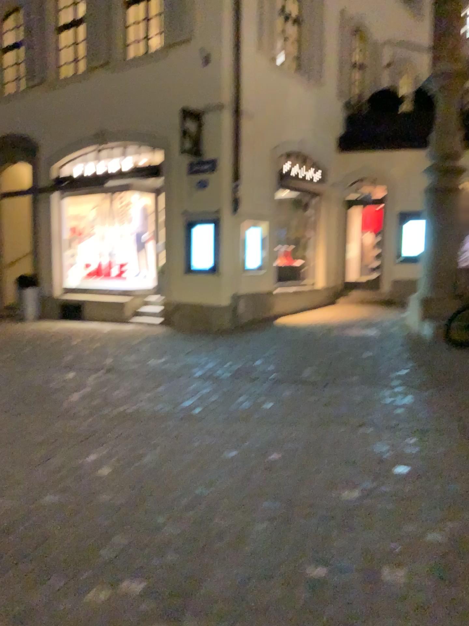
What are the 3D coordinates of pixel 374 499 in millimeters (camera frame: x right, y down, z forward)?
(765, 1050, 2834)

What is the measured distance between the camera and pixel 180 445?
373 cm

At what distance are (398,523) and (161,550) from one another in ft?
3.82

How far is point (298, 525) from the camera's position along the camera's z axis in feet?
8.35

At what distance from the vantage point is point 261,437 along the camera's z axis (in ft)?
12.8

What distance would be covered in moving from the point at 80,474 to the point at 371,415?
2447 mm

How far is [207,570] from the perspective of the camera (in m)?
2.18

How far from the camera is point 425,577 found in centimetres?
213

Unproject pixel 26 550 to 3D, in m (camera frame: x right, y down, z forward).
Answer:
(-0.93, 1.10, 2.34)

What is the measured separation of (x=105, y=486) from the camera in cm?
300

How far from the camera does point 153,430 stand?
4102 millimetres

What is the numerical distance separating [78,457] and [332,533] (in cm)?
181

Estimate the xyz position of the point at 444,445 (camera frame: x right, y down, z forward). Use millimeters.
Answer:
(1489, 979, 3666)

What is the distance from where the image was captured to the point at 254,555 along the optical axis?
2287 millimetres

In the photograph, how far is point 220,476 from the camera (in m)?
3.14
